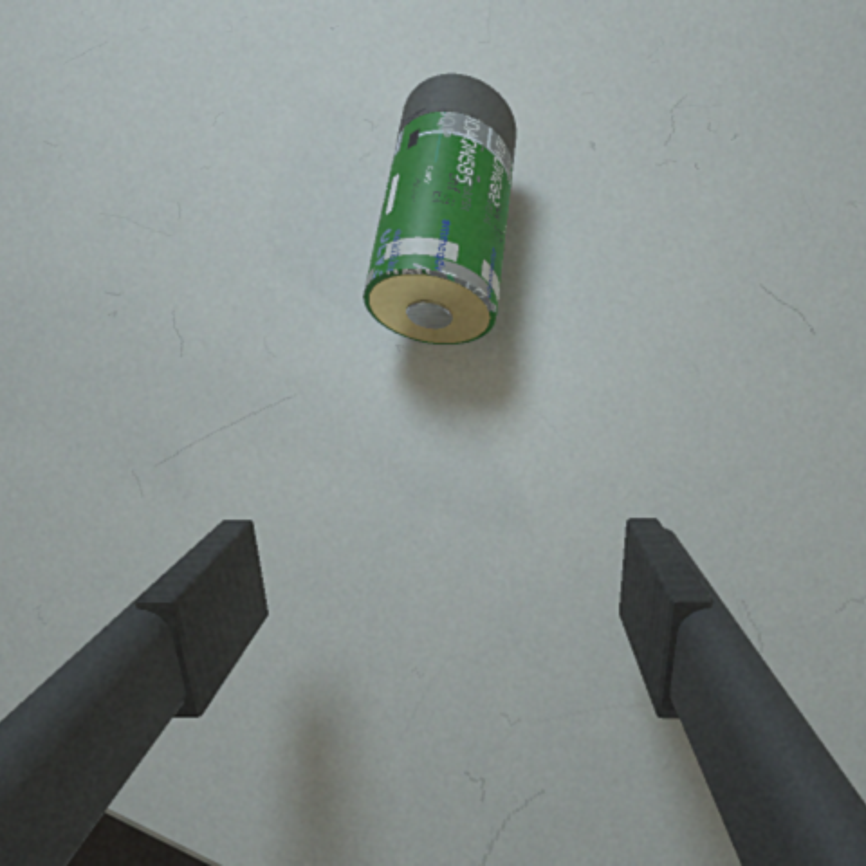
Robot, how far forward along the tool axis is point x=747, y=98 from your fingertips? No need to be exact.
Answer:
4 in.
I'm trying to aim at point x=747, y=98 — tell me the sideways and up/down shift. No need to be exact.
Answer:
Right 3 in / up 4 in.
Suppose you drive the end effector forward by 1 in. Would you still come up short of point x=439, y=109? Write 1 for yes and 0 for no.
Answer:
1
How far left or right, up or down, and forward or back must the fingertips move to reach point x=118, y=60? No need to be exact.
Answer:
Left 6 in / up 5 in / forward 6 in.
wrist cam: point x=439, y=109 above or below the jaws' center line, how far
No need to be exact.
Answer:
Up 4 in.
i need the depth for the battery seen at x=444, y=213
No need to be exact.
Answer:
4 in.
